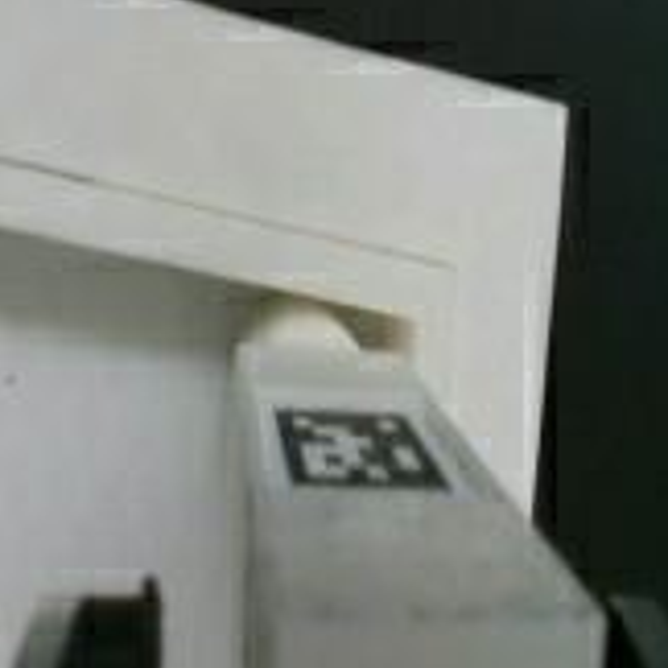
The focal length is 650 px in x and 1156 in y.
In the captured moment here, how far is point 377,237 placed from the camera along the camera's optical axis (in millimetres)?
124

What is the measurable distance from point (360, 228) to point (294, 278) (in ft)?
0.045

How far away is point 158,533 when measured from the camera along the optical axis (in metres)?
0.148

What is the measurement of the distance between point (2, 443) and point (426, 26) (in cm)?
10.9

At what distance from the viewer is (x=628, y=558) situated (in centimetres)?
17.1

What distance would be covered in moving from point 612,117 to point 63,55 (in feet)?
0.406

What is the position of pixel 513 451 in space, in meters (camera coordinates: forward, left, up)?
(0.133, -0.036, -0.013)

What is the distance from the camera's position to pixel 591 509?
16.8cm

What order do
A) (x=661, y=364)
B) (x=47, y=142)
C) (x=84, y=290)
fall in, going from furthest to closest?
(x=661, y=364)
(x=84, y=290)
(x=47, y=142)

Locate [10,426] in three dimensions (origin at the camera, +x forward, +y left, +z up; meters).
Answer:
(0.140, 0.071, -0.011)

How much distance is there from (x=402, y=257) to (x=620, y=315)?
6.9 centimetres

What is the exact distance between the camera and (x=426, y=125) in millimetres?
124

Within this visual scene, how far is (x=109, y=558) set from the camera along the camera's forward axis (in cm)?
14.7

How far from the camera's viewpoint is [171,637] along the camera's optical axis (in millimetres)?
151

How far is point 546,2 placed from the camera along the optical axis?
0.155 m

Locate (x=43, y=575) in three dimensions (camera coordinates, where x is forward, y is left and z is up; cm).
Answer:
(14.5, 6.5, -3.1)

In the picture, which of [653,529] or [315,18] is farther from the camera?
[653,529]

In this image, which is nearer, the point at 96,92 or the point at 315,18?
the point at 96,92

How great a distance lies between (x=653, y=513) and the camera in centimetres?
17.1

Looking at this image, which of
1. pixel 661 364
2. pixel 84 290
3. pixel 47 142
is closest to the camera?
pixel 47 142

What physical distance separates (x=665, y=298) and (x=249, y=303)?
103 millimetres

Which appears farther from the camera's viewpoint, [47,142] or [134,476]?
[134,476]
